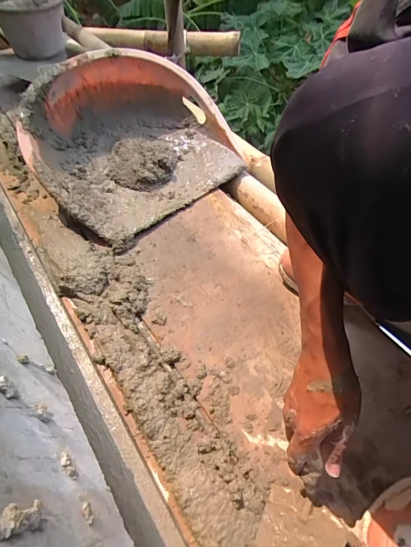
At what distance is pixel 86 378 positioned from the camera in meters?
0.515

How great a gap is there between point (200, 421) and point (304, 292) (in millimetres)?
258

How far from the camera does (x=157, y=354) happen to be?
0.554 meters

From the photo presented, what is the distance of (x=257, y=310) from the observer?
1.944ft

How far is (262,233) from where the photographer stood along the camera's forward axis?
69.8cm

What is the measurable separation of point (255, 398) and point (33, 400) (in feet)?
1.075

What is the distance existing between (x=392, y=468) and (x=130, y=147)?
795 mm

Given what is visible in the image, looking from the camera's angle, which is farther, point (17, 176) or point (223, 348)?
point (17, 176)

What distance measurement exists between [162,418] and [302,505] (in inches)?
8.30

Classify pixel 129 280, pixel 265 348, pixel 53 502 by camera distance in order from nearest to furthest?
pixel 53 502 < pixel 265 348 < pixel 129 280

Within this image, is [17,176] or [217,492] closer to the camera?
[217,492]

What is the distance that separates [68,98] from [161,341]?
2.057ft

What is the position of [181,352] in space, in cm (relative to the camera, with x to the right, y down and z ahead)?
(-4.0, 12.9, 54.9)

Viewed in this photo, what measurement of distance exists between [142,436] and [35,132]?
63.9 cm

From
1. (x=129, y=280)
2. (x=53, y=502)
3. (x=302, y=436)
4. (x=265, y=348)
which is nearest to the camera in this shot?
(x=53, y=502)

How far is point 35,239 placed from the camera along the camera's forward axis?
701mm

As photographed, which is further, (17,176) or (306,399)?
(17,176)

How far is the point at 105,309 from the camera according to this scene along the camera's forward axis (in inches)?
23.85

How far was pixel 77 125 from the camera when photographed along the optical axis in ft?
2.702

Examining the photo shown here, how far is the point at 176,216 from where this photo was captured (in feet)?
2.379

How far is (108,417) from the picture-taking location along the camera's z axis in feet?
1.576

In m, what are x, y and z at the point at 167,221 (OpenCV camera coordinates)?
(-0.080, -0.110, 0.717)

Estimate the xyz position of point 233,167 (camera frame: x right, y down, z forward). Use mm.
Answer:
(66, -250, 795)
